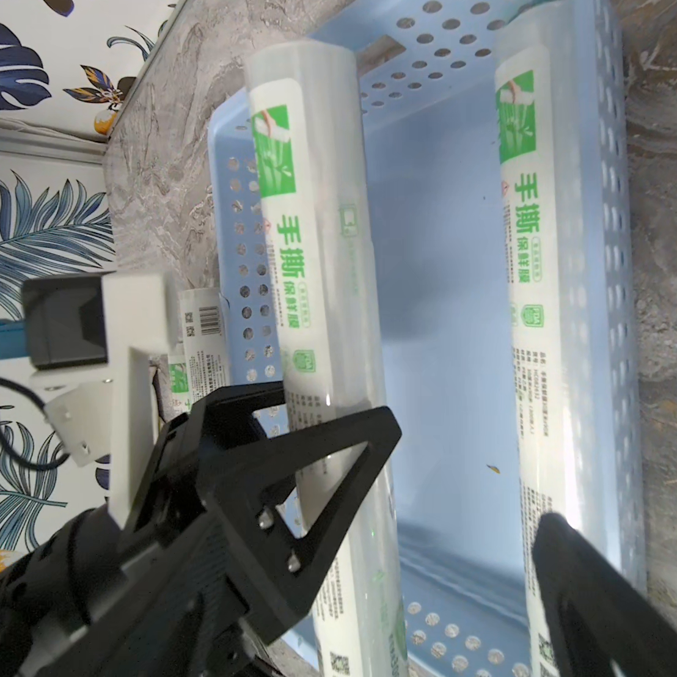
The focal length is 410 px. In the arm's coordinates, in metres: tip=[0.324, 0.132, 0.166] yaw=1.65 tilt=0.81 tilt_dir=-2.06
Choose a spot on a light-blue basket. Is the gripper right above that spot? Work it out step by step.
Light-blue basket: pixel (440, 5)
Going straight down, the gripper lands at: (555, 420)
Gap right in the picture: about -0.047 m
Gap up in the picture: about 0.168 m
Picture right, in the arm's axes = (cos(yaw), sin(yaw)) = (cos(1.65), sin(1.65)) = (-0.079, 0.997)
Picture up, in the arm's axes = (-sin(yaw), cos(yaw)) = (-0.997, -0.079)
Move = gap right * picture right + gap up * picture up = -0.047 * (-0.079, 0.997) + 0.168 * (-0.997, -0.079) = (-0.164, -0.060) m
Goal = tip + move = (0.324, 0.132) + (-0.164, -0.060) = (0.160, 0.072) m
Length of the move = sqrt((-0.164)^2 + (-0.060)^2) = 0.175 m
Lined up (within 0.02 m)? 0.175 >= 0.02, so no
